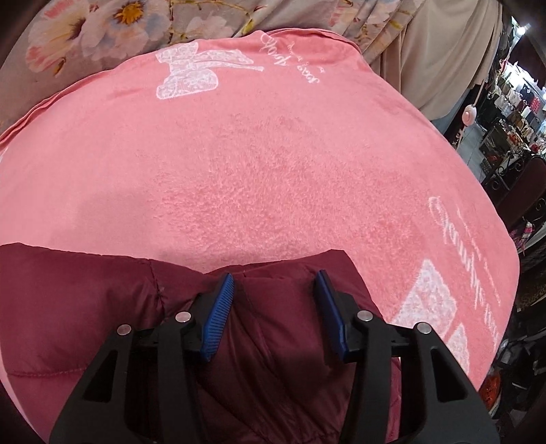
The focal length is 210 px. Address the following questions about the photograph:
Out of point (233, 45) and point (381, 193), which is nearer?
point (381, 193)

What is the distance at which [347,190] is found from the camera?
218 millimetres

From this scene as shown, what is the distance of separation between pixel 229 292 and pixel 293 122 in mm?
235

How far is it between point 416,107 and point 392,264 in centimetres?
85.9

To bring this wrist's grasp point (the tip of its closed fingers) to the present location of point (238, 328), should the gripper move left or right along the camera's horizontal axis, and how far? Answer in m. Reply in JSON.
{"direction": "left", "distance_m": 0.019}

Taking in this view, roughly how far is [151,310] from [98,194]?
157 mm

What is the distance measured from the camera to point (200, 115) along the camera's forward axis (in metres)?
0.243

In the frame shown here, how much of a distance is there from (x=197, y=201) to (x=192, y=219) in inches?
0.76

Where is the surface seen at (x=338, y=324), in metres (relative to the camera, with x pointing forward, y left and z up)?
(0.075, -0.027, -0.042)

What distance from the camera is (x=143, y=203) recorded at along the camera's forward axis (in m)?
0.175

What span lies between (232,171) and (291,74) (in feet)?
0.948

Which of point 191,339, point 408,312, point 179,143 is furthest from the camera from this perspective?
point 179,143

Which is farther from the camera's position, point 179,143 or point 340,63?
point 340,63

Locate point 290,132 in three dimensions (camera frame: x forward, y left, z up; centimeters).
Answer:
(24.9, -2.3, 11.4)

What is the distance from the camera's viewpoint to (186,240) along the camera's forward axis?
6.55 inches

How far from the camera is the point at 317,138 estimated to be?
0.826 feet

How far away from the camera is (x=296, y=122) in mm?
262

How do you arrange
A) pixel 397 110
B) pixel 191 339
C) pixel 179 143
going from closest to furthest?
pixel 191 339
pixel 179 143
pixel 397 110

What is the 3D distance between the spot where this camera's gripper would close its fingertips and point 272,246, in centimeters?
4.7

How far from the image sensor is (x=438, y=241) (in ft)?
0.676

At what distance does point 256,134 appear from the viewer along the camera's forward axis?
0.238 meters

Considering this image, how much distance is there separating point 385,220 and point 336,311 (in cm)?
16.2

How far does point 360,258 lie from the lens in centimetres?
18.0

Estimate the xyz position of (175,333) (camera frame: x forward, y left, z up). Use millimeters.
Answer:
(65, 37, -42)

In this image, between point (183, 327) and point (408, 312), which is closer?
point (183, 327)

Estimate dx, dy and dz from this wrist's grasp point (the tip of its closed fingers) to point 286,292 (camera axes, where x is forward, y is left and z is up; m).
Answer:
(-0.010, -0.008, -0.007)

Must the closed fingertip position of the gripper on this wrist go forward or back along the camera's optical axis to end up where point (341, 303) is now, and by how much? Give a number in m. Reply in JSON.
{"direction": "back", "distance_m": 0.043}
